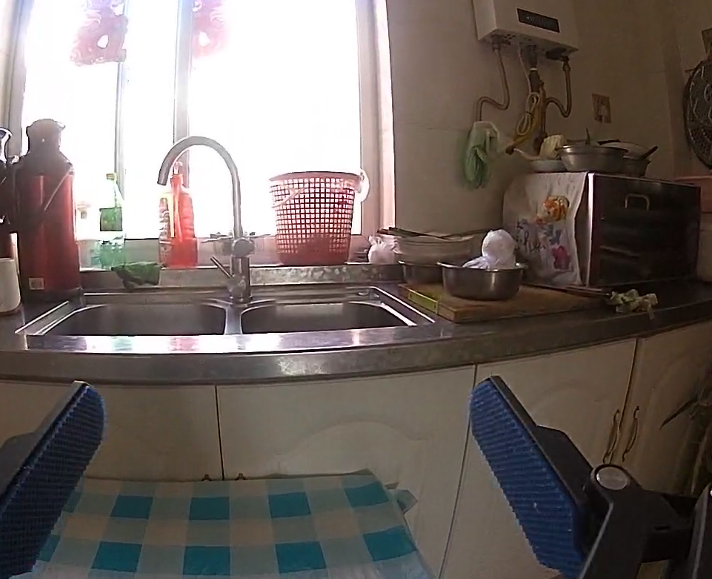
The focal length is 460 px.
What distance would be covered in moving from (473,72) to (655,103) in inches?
33.80

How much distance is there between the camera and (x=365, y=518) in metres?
0.567

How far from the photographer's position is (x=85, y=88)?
1.052m

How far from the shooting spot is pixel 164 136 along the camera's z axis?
113.2 cm

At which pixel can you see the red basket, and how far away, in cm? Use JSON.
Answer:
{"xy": [315, 215], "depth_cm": 107.2}

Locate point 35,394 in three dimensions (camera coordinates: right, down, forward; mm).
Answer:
(-470, 168, 549)

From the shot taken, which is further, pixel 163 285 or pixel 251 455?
pixel 163 285

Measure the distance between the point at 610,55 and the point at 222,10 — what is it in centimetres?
132.9

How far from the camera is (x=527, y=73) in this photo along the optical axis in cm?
117.7

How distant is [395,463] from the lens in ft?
2.330

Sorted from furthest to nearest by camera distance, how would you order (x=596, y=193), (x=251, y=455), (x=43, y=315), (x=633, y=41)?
(x=633, y=41) > (x=596, y=193) > (x=43, y=315) > (x=251, y=455)

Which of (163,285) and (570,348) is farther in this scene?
(163,285)

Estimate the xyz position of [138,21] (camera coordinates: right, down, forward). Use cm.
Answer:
(-61.8, -78.5, 105.7)

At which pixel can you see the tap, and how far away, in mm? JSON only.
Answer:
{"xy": [236, 199], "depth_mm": 951}

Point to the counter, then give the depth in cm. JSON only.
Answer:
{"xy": [289, 352], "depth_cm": 60.9}

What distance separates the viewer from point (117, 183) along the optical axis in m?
1.056

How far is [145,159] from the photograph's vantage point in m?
1.129

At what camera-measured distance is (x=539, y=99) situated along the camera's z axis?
1187 mm

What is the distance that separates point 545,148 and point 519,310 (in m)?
0.536

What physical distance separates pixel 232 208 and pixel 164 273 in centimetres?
26.9
